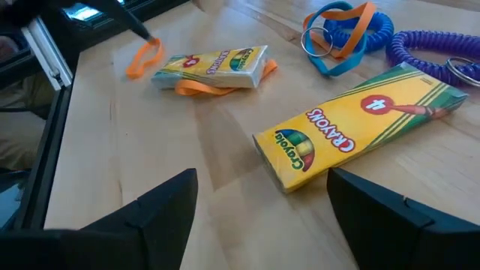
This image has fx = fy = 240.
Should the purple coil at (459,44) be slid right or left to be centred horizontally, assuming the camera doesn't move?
Left
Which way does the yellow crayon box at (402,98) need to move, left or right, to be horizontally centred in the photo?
Left
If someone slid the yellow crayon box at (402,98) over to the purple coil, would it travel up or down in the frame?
Up
